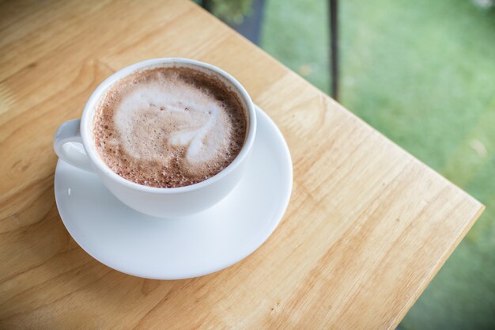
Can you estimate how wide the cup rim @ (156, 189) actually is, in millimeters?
The cup rim @ (156, 189): about 104 mm.
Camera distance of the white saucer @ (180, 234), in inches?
Around 17.2 in.
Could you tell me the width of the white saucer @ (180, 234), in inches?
Something like 5.2 in.
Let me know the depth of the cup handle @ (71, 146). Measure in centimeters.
Roughly 44.3 cm from the viewpoint.
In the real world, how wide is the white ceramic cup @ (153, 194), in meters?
My estimate is 0.113 m.
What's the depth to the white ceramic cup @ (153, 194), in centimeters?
It's about 40.3 cm away.
